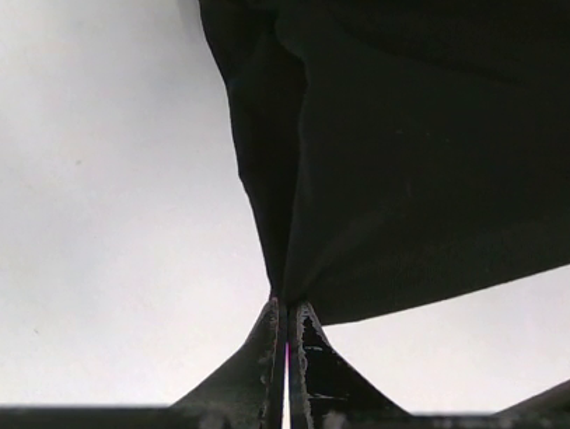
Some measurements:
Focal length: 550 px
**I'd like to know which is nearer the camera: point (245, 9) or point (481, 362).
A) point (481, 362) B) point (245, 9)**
B

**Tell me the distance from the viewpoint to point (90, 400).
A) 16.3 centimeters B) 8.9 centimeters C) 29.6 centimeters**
C

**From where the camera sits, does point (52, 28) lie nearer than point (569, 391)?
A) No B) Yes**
B

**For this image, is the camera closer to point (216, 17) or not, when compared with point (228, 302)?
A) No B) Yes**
B

